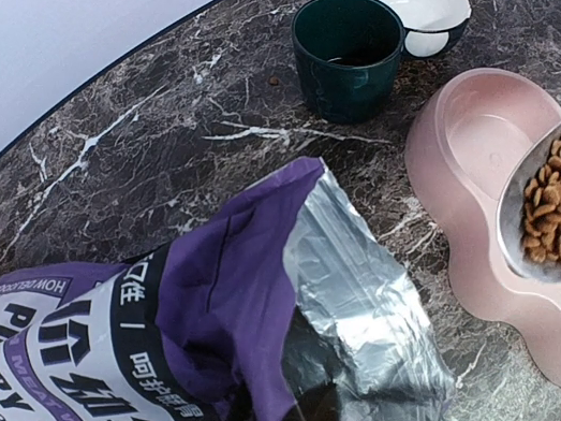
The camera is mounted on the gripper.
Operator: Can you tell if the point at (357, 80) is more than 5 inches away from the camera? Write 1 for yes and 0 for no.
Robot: 1
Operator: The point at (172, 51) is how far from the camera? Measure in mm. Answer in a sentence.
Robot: From the viewpoint of this photo, the point at (172, 51) is 383 millimetres away.
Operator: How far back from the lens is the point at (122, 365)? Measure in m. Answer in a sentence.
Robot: In camera coordinates, the point at (122, 365) has a depth of 0.101 metres.
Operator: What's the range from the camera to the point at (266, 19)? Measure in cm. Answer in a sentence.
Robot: In camera coordinates, the point at (266, 19) has a depth of 38.3 centimetres.
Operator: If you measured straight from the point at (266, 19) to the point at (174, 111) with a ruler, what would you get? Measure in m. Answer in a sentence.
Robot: Going straight from the point at (266, 19) to the point at (174, 111) covers 0.153 metres.
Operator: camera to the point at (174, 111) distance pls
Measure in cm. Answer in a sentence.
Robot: From the lens, the point at (174, 111) is about 35.2 centimetres away.
